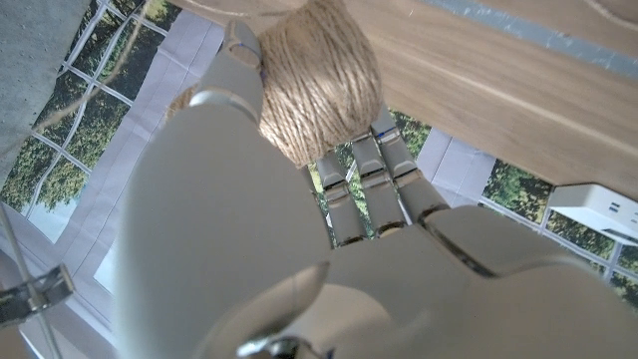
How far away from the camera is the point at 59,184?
60.3 cm

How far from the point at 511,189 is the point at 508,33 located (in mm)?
348

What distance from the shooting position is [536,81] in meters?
0.280

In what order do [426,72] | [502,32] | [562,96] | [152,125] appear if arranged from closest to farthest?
1. [502,32]
2. [562,96]
3. [426,72]
4. [152,125]

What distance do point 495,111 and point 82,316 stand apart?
98.0cm

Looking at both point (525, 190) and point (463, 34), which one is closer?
point (463, 34)

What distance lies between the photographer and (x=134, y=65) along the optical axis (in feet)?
1.998

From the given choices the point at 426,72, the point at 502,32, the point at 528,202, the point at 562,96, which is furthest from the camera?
the point at 528,202

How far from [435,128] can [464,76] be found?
17.9 cm

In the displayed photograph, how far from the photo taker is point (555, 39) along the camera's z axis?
0.752 feet

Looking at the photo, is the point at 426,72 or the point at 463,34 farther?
the point at 426,72

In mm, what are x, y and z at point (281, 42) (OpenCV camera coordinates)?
(-15, -62, 104)

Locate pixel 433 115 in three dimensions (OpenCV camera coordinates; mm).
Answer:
(243, -131, 454)

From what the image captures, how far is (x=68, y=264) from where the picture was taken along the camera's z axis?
1.880 ft

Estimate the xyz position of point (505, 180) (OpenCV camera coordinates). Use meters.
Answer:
(0.412, -0.008, 0.477)

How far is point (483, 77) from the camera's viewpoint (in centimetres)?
31.4

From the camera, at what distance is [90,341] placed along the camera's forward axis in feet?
1.766

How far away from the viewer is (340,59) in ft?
0.331

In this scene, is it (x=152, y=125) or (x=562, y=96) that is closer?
(x=562, y=96)

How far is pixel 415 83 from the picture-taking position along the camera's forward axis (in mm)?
397

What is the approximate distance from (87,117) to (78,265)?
0.367 metres

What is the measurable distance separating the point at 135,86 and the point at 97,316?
0.549m

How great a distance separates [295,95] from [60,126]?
2.888ft
